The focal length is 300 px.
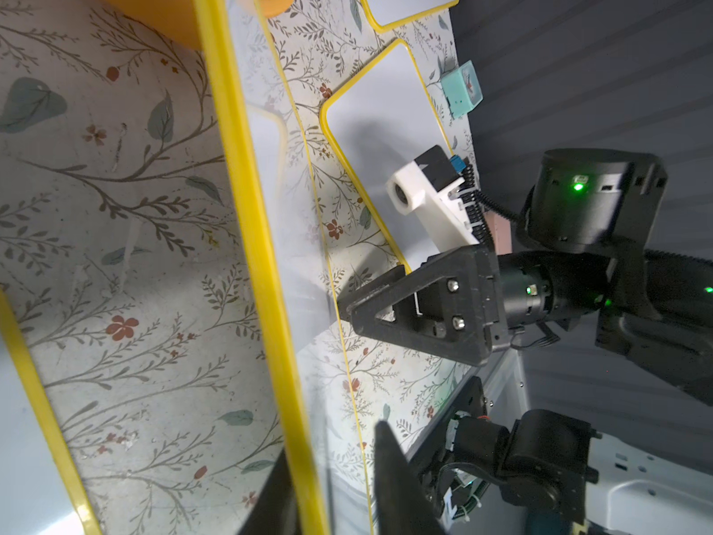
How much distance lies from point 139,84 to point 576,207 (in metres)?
0.286

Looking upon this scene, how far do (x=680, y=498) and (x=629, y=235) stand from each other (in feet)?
0.699

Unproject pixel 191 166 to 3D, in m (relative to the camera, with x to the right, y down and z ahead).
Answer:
(-0.111, -0.063, 0.194)

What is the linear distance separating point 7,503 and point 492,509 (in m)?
0.578

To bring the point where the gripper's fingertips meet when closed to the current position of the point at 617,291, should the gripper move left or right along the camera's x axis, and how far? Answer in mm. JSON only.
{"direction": "right", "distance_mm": 178}

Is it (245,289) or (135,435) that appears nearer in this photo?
(135,435)

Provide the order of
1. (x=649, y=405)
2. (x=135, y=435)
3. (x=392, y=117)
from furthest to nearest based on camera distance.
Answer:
1. (x=649, y=405)
2. (x=392, y=117)
3. (x=135, y=435)

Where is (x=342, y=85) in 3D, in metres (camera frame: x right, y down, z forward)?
(-0.015, -0.172, 0.303)

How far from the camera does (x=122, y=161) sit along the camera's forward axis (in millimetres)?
167

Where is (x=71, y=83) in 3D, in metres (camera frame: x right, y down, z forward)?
(-0.154, -0.093, 0.152)

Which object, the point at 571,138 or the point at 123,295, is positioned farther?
the point at 571,138

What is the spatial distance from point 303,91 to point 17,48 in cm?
18.4

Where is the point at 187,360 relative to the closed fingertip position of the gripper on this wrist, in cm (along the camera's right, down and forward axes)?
(-10.2, 0.5, 9.0)

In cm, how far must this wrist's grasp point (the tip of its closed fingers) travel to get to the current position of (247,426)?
14.8

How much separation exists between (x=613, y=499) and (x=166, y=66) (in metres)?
0.464

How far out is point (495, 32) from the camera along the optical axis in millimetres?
516

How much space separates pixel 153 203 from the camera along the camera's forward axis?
17.7cm

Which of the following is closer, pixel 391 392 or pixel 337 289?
pixel 337 289

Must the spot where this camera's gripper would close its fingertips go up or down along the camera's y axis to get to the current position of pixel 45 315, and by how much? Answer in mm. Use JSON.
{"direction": "up", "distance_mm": 28}

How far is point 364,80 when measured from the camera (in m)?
0.331

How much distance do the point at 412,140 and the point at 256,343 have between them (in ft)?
1.011

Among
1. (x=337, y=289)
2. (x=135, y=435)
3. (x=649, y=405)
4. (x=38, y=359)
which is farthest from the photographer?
(x=649, y=405)

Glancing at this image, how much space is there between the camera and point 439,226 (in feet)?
0.785

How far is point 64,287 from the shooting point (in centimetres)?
14.5

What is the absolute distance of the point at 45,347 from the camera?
0.457 ft

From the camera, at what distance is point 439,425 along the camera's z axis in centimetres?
38.6

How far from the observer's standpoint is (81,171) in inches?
6.02
